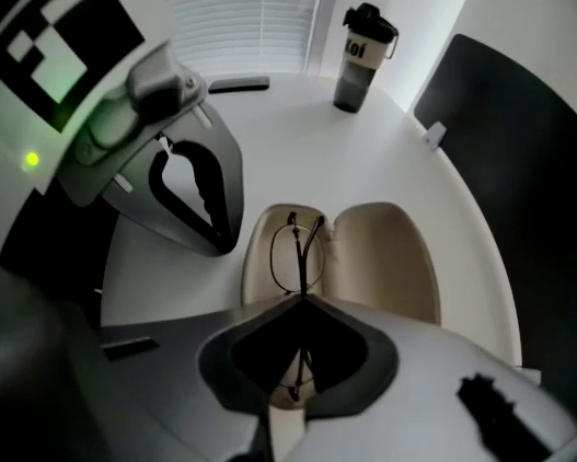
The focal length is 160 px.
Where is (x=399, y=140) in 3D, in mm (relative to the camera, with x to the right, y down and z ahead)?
(226, -184, 263)

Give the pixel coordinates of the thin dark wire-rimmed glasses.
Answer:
[293, 249]

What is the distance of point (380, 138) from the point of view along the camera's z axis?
26.1 centimetres

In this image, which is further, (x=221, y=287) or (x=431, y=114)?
(x=431, y=114)

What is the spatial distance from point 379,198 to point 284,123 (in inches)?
8.26

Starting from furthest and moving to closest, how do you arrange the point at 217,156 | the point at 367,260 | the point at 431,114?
the point at 431,114, the point at 367,260, the point at 217,156

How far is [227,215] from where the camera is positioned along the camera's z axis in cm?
13.1

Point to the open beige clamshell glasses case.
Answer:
[393, 261]

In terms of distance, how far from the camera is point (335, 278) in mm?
148

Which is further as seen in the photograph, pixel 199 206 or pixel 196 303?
pixel 199 206

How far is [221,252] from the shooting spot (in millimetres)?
143

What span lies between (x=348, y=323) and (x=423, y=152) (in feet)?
1.23

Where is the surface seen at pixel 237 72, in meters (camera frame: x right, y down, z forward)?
(-0.176, -0.486, 0.376)

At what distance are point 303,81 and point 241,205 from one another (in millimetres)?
453

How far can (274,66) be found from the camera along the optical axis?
0.38 meters

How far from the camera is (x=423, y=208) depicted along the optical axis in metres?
0.20

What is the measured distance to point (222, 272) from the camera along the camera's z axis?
6.36 inches

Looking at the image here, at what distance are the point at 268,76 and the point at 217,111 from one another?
0.23 meters

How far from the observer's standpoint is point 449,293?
0.15 metres
